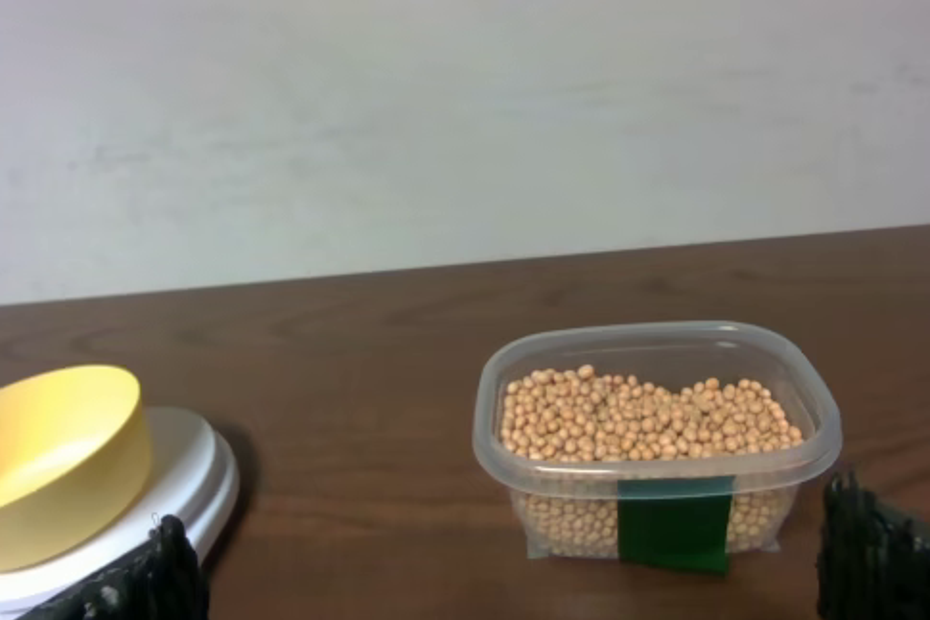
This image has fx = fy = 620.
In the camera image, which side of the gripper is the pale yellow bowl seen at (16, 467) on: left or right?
left
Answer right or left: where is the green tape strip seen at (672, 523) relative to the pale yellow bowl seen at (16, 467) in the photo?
right
